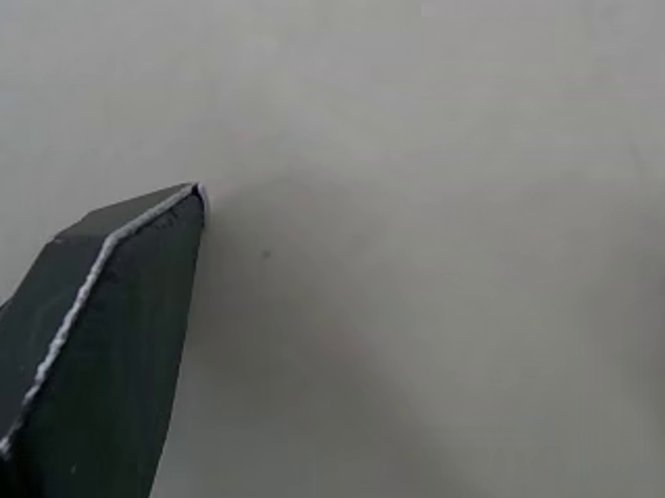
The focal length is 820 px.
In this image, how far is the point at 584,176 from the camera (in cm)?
11.4

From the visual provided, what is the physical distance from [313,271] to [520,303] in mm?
28

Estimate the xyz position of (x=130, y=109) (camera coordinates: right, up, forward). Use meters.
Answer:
(-0.027, 0.019, 0.112)

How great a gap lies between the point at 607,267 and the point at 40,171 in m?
0.08

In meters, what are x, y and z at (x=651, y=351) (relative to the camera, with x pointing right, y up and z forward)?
(0.044, -0.014, 0.110)

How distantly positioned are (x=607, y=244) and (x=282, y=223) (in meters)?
0.04

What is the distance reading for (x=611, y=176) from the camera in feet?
0.38

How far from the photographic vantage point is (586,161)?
0.376 ft

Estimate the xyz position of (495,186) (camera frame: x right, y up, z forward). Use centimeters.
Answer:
(2.3, 0.9, 11.3)

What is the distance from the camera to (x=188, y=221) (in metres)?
0.09

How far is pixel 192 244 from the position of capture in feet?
0.31

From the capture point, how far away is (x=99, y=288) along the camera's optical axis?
7.2cm

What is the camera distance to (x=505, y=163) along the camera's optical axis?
11.4cm

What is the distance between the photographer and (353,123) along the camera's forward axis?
11.5 cm

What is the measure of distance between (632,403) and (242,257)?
0.06m

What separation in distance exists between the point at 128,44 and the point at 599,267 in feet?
0.24

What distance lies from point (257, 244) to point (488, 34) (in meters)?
0.05

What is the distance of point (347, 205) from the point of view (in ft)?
0.37
